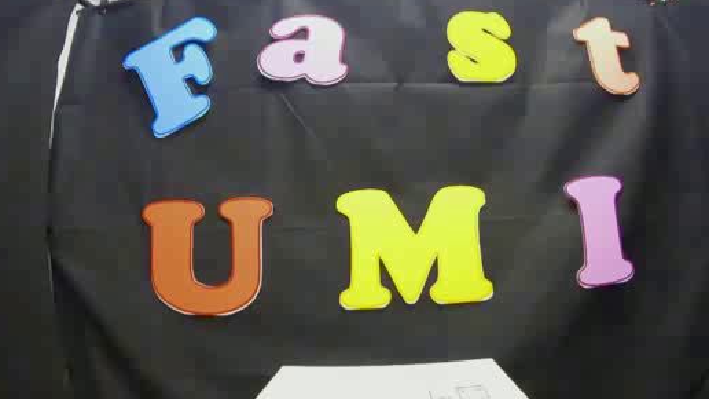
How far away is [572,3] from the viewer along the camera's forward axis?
103.3 centimetres

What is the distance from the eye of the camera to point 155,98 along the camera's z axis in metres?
0.984

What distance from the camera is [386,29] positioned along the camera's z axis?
1021mm

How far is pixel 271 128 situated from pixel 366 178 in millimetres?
253

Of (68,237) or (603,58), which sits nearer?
(68,237)

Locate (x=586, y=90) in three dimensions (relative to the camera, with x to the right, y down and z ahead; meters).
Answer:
(0.581, -0.318, 0.968)

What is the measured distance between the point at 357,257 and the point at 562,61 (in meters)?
0.769

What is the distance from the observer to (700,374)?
79.8 centimetres

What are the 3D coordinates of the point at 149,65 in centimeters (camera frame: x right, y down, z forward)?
(-52.5, -39.6, 99.5)

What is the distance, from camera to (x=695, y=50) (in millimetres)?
923

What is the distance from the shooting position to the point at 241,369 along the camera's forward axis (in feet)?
2.900

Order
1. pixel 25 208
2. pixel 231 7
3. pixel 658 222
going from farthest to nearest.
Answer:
1. pixel 231 7
2. pixel 658 222
3. pixel 25 208

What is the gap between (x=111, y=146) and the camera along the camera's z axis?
94.5 cm

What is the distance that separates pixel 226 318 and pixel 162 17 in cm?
90.5

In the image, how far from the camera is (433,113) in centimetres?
98.7

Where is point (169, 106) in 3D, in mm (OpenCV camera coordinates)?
(-449, -260, 983)

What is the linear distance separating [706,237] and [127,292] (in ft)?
4.725

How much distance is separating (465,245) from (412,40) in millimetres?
574

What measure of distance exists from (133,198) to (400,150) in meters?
0.633

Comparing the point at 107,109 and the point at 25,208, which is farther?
the point at 107,109

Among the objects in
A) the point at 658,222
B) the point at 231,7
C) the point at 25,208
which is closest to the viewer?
the point at 25,208

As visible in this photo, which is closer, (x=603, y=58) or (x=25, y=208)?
(x=25, y=208)

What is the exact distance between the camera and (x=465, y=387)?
600 mm
